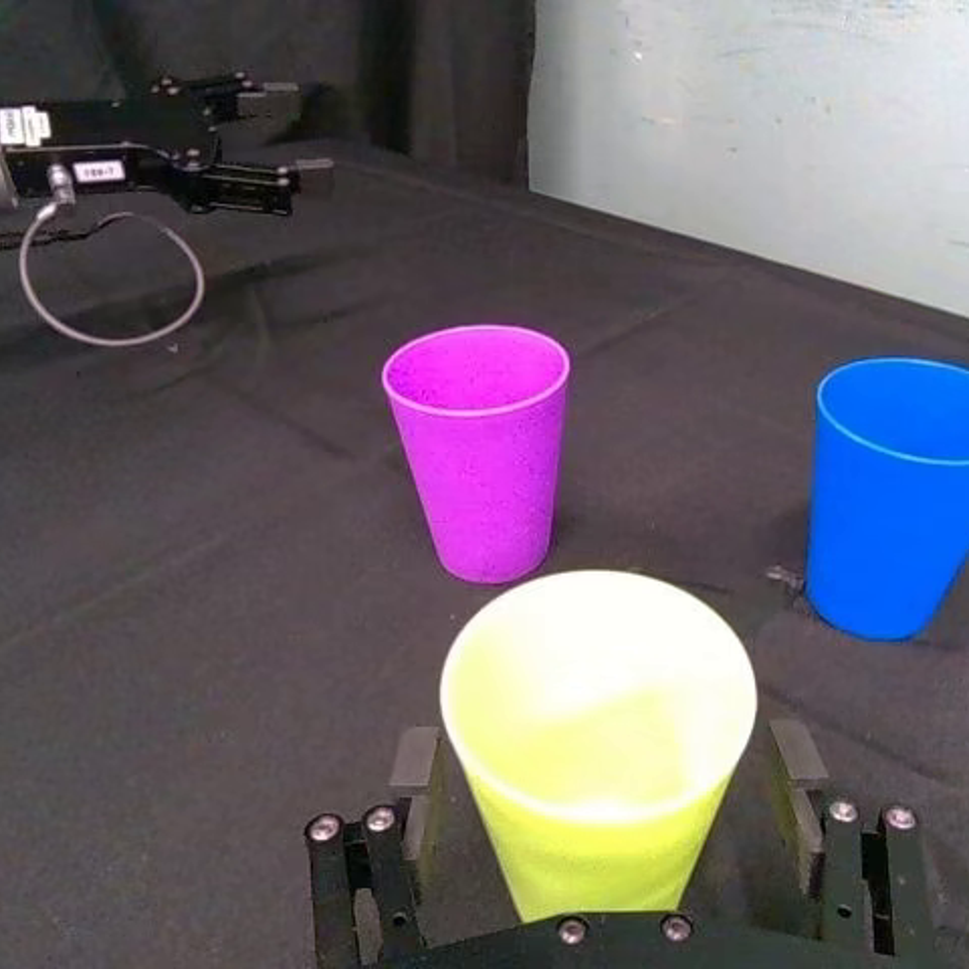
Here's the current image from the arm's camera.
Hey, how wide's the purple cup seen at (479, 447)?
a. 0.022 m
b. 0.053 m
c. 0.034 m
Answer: b.
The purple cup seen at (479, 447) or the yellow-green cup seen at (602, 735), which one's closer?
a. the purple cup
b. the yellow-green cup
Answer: b.
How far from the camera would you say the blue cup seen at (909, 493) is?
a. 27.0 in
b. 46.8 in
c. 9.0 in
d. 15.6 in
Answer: c.
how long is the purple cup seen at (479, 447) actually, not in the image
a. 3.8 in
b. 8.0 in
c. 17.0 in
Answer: a.
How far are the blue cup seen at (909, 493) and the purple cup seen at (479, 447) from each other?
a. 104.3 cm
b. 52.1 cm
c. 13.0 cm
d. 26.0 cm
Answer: c.
